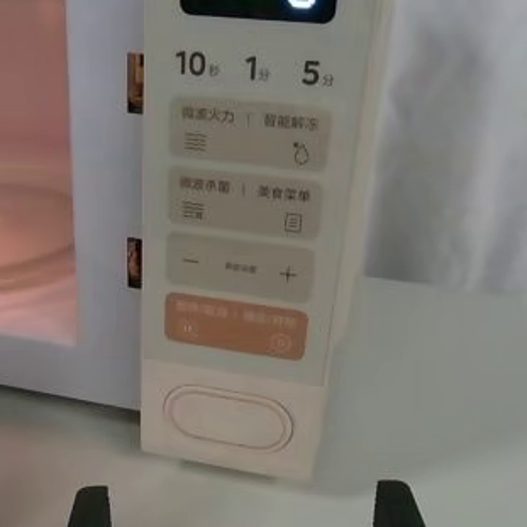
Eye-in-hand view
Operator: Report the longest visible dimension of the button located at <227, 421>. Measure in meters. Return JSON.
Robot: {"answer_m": 0.057}
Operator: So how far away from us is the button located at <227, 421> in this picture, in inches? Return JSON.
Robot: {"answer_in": 11.6}
